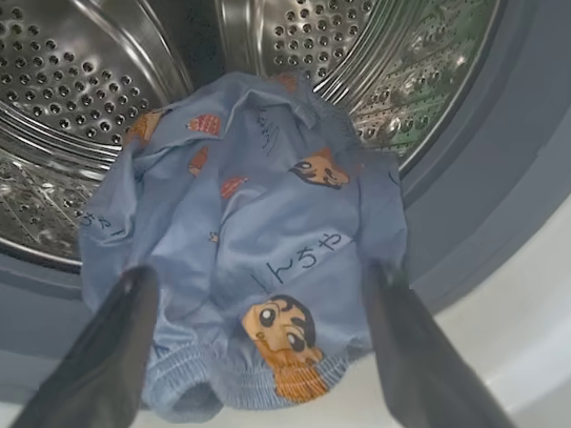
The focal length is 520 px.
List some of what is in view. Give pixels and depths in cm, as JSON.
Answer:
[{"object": "clothes", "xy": [242, 239], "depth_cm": 22.1}]

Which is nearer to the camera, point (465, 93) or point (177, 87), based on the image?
point (465, 93)

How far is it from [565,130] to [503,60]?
0.048m

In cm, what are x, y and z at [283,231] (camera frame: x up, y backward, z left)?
(-0.7, -22.3, 0.1)

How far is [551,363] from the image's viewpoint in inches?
10.36

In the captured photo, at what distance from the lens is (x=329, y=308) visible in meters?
0.194

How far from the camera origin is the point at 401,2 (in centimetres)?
50.5

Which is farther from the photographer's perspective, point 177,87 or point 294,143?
point 177,87

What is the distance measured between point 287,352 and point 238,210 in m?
0.068

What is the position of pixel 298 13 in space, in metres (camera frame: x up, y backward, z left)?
(0.194, -0.491, -0.011)

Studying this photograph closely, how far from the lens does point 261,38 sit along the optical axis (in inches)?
19.11

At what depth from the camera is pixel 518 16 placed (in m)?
0.214

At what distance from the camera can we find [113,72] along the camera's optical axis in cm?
47.9

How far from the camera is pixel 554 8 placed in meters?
0.193

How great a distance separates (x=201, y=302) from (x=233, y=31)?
333mm

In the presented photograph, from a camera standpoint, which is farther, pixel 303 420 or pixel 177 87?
pixel 177 87

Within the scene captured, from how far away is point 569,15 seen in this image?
18.7 centimetres

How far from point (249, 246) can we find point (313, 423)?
108 mm
